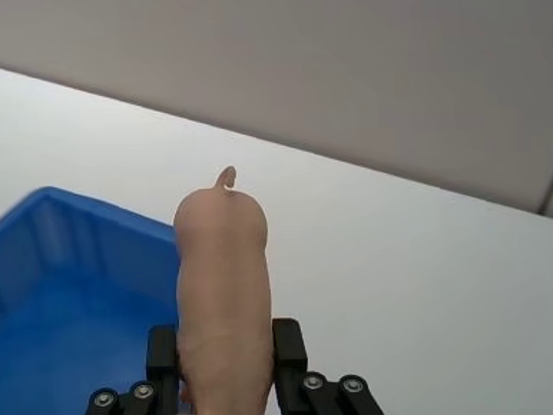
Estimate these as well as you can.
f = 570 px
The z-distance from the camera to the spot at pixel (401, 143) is 0.55m.
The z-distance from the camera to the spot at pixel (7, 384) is 0.35m.
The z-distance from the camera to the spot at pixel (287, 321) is 0.17m.
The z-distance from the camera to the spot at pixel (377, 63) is 0.51m.
